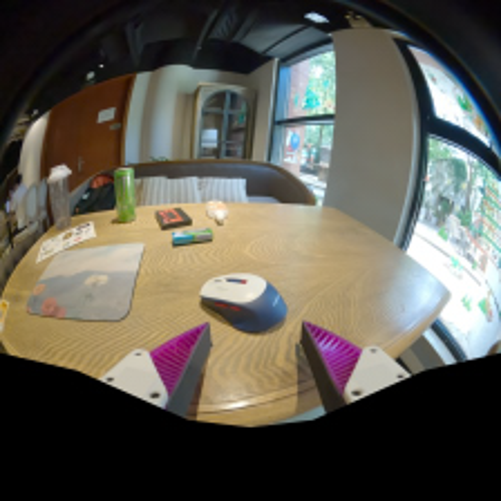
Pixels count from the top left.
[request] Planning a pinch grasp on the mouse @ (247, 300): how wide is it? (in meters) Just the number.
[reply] 0.061
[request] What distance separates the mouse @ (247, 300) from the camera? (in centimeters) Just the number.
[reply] 20.6
